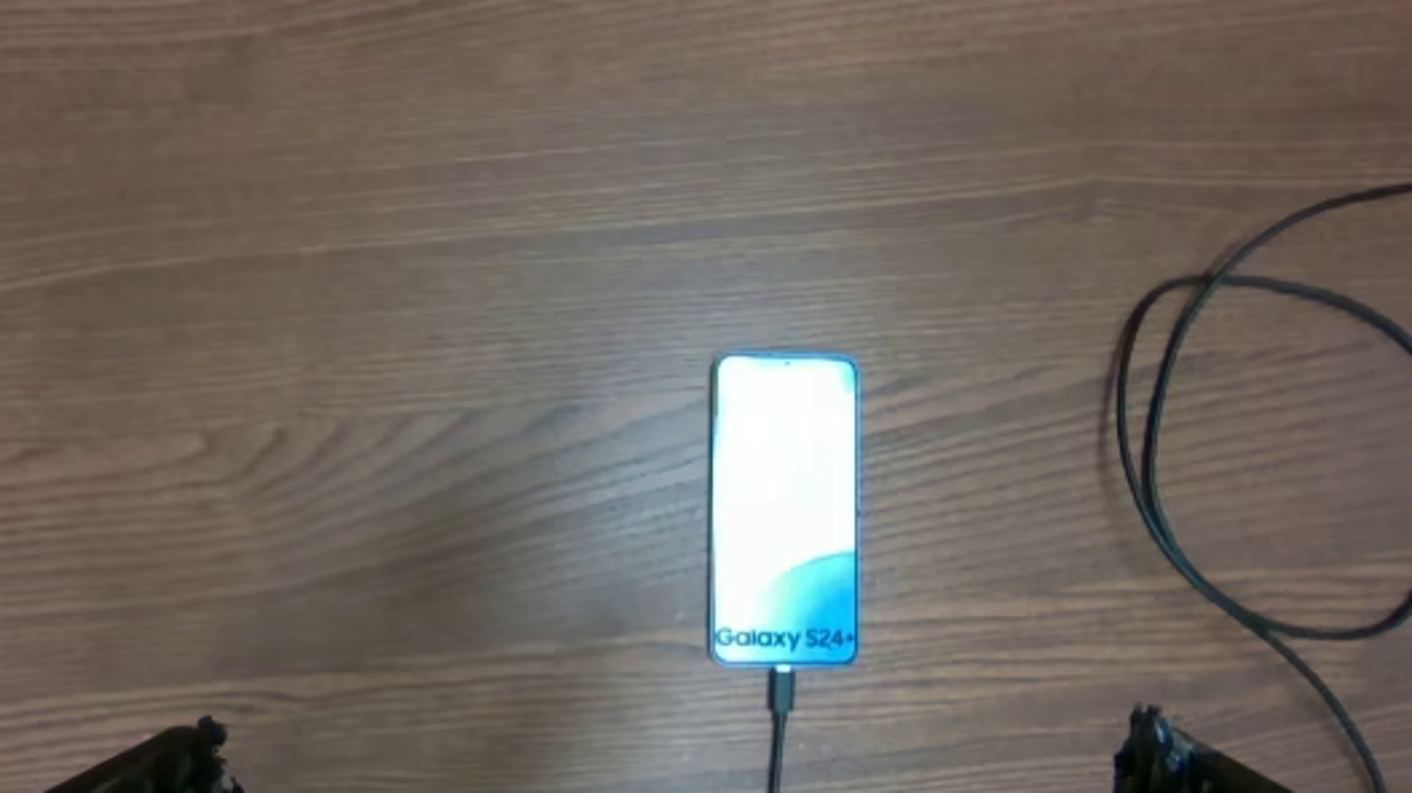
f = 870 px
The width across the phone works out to 0.076 m.
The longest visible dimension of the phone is 0.158 m.
